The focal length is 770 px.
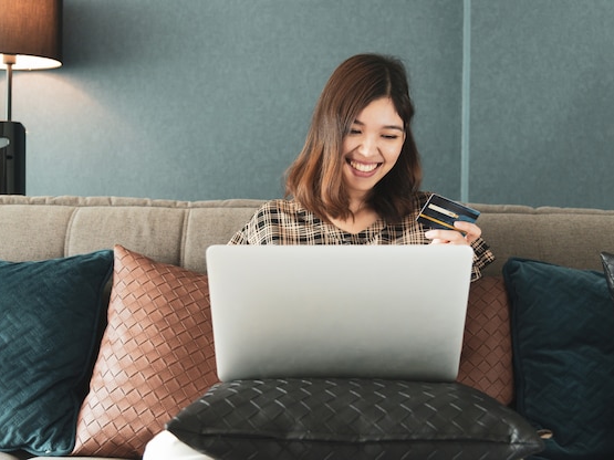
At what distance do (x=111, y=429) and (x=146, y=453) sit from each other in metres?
0.45

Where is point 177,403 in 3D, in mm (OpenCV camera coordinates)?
(-252, 337, 1506)

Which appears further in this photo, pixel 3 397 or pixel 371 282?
pixel 3 397

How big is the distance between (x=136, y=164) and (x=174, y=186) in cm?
16

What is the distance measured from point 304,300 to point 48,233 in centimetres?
101

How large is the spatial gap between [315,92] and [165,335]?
56.5 inches

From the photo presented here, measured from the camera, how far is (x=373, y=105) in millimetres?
1770

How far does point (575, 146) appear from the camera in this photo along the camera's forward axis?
2655 mm

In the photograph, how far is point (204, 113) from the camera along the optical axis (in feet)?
9.13

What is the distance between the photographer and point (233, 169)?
9.15ft

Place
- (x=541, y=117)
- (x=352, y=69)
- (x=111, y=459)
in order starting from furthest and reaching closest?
(x=541, y=117), (x=352, y=69), (x=111, y=459)

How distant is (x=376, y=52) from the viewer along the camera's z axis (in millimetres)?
2733

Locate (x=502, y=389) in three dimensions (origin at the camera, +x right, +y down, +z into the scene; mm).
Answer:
(397, 324, 1561)

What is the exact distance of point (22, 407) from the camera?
4.99ft

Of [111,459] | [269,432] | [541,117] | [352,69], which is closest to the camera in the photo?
[269,432]

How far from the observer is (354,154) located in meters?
1.79

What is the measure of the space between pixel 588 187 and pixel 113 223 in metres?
1.66

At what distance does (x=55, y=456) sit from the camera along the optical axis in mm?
1521

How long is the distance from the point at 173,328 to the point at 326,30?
5.06ft

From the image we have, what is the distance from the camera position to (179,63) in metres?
2.78

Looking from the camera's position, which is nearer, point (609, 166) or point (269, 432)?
point (269, 432)

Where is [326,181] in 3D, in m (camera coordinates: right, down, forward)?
(0.05, -0.11, 1.77)

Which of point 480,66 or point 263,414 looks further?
point 480,66
